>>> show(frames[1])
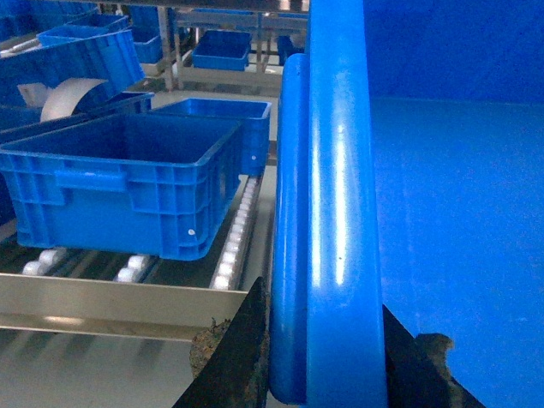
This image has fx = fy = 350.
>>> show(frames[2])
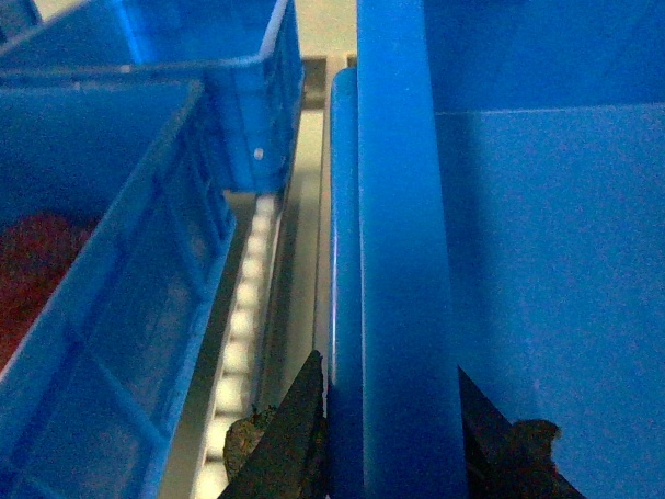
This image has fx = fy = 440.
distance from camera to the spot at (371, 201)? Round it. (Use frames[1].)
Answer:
8 cm
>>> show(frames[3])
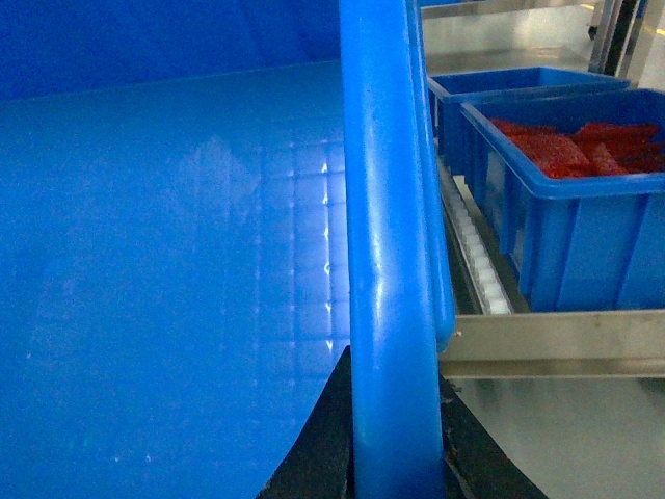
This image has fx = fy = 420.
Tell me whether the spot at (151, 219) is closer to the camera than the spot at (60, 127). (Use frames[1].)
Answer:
Yes
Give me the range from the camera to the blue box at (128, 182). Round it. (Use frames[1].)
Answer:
50 cm
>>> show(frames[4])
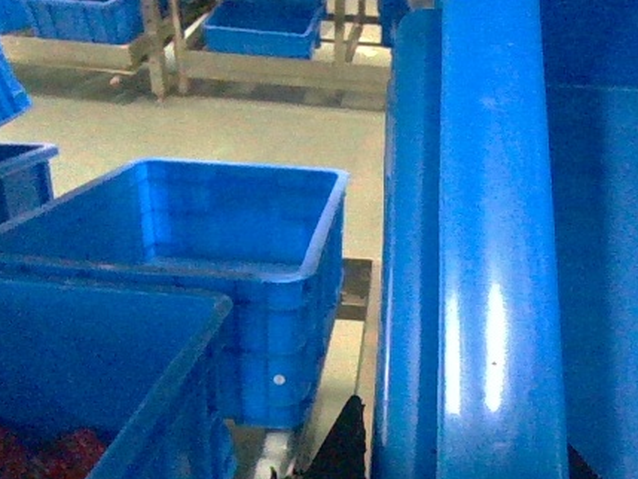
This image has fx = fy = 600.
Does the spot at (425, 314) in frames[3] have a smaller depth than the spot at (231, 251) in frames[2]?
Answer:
Yes
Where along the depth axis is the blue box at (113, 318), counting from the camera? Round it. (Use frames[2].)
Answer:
26 cm
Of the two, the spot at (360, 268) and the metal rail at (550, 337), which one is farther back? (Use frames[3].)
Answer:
The metal rail at (550, 337)
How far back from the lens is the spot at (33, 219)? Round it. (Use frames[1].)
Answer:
53 cm
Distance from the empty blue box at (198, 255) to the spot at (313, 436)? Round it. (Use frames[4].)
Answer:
40 cm
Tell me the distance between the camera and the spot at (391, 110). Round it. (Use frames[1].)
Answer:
28 cm
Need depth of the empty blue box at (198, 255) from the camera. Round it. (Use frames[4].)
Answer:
96 cm
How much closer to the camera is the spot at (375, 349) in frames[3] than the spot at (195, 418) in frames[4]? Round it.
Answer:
35 cm
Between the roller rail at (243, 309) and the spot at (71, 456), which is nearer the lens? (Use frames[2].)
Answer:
The spot at (71, 456)
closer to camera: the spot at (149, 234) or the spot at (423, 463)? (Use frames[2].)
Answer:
The spot at (423, 463)
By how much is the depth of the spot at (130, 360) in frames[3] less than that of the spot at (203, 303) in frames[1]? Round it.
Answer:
22 cm
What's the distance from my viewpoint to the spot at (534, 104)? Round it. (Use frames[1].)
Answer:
28 cm
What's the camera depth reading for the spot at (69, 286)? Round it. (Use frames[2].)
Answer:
23 cm
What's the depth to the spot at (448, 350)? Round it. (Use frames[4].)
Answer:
7 cm
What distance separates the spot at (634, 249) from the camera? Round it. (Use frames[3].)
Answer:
44 cm
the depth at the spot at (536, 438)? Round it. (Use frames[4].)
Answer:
7 cm
